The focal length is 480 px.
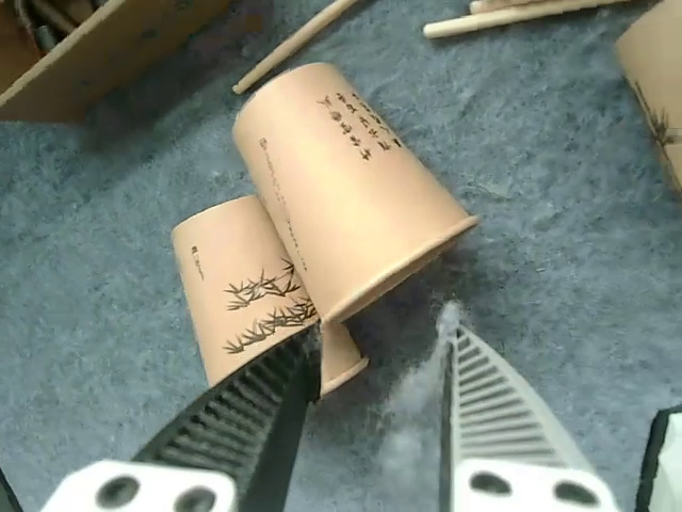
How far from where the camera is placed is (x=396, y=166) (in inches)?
6.50

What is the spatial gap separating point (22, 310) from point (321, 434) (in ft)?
0.79

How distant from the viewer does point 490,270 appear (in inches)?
8.35

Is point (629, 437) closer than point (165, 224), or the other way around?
point (629, 437)

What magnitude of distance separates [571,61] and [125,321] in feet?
0.93

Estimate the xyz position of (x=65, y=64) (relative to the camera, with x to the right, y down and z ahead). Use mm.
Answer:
(-127, -88, 222)

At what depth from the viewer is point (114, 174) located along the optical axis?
283 mm

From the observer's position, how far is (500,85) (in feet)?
0.63

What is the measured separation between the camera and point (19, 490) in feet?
1.36

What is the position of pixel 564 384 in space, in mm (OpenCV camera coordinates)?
(98, 57, 212)

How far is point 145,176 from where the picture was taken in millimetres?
274

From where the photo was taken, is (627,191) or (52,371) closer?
(627,191)

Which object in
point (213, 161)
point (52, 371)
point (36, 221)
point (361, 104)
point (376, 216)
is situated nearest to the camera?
point (376, 216)

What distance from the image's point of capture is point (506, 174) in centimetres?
20.0

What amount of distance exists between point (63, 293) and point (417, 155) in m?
0.26

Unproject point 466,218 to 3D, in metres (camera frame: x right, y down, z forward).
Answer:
(0.042, -0.012, 0.160)

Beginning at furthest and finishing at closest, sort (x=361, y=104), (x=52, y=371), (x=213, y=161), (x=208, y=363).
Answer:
(x=52, y=371), (x=213, y=161), (x=208, y=363), (x=361, y=104)

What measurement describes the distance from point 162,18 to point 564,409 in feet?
0.84

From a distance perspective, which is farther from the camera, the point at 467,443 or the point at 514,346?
the point at 514,346

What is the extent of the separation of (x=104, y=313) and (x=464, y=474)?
0.30m

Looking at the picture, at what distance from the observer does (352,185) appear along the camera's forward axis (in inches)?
6.28

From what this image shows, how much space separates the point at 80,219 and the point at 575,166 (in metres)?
0.28

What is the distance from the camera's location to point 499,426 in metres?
0.09
